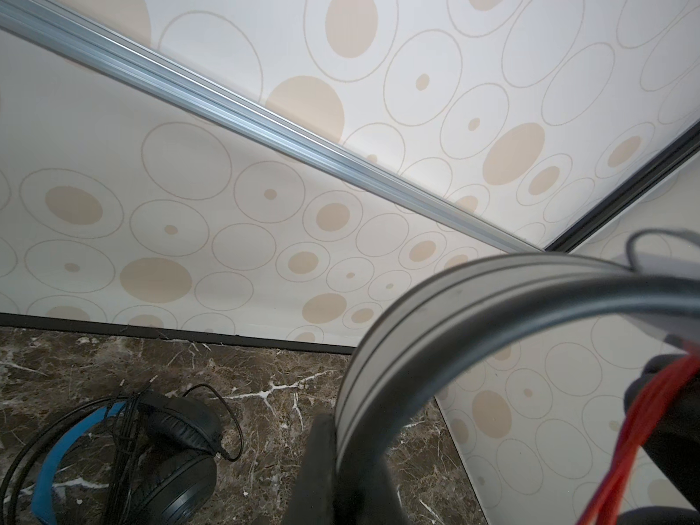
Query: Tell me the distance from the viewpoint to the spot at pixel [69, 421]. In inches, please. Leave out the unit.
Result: 15.2
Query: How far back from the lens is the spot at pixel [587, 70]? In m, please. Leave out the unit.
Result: 0.429
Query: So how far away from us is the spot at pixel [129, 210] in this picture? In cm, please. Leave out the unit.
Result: 39.4
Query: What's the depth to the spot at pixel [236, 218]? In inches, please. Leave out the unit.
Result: 17.7
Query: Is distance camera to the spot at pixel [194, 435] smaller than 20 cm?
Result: no
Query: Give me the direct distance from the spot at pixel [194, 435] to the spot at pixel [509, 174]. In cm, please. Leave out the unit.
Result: 62.3
